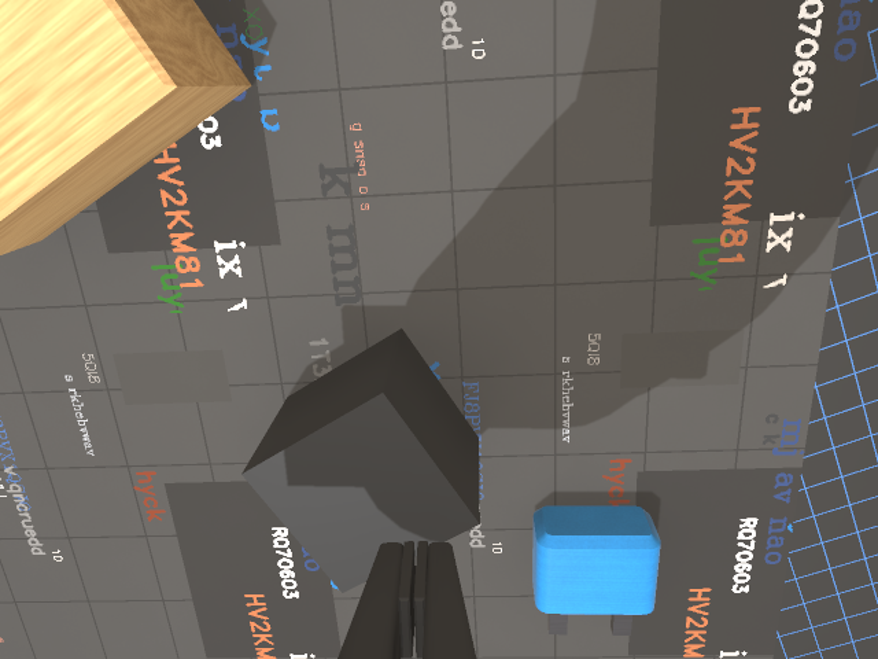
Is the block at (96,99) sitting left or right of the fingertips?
left

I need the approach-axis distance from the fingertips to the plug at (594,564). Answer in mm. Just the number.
43

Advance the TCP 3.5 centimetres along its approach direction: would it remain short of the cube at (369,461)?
No.

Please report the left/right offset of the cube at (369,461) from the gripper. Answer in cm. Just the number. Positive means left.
1.3

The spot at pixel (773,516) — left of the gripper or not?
No.

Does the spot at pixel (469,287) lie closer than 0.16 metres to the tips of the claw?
Yes.

